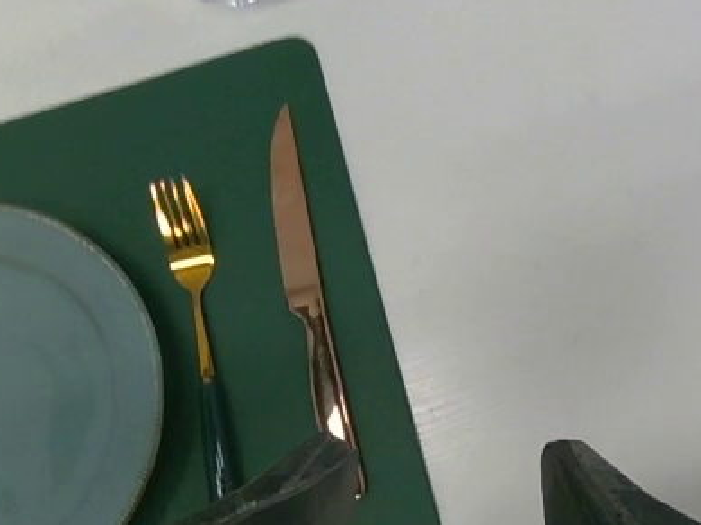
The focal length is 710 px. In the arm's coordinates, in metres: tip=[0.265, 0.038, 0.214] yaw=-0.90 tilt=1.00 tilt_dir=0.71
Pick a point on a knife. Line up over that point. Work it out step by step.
Knife: at (288, 191)
Going straight down, the gripper lands at: (475, 457)
Offset right in the image ≈ -0.102 m
Offset up in the image ≈ 0.142 m
Image right, in the arm's axes = (cos(yaw), sin(yaw)) = (cos(-0.90), sin(-0.90)) = (0.622, -0.783)
Image up, in the arm's axes = (-sin(yaw), cos(yaw)) = (0.783, 0.622)
Move = offset right × image right + offset up × image up = -0.102 × (0.622, -0.783) + 0.142 × (0.783, 0.622) = (0.048, 0.168) m
New position = tip + move = (0.265, 0.038) + (0.048, 0.168) = (0.313, 0.206) m
Distance to move = √(0.048² + 0.168²) = 0.175 m
Lined up already (within 0.02 m)? 0.175 ≥ 0.02, so no
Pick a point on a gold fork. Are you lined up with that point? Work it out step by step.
Gold fork: at (180, 218)
Going straight down, the gripper lands at: (475, 457)
Offset right in the image ≈ -0.160 m
Offset up in the image ≈ 0.127 m
Image right, in the arm's axes = (cos(yaw), sin(yaw)) = (cos(-0.90), sin(-0.90)) = (0.622, -0.783)
Image up, in the arm's axes = (-sin(yaw), cos(yaw)) = (0.783, 0.622)
Move = offset right × image right + offset up × image up = -0.160 × (0.622, -0.783) + 0.127 × (0.783, 0.622) = (0.000, 0.204) m
New position = tip + move = (0.265, 0.038) + (0.000, 0.204) = (0.265, 0.242) m
Distance to move = √(0.000² + 0.204²) = 0.204 m
Lined up (within 0.02 m)? 0.204 ≥ 0.02, so no
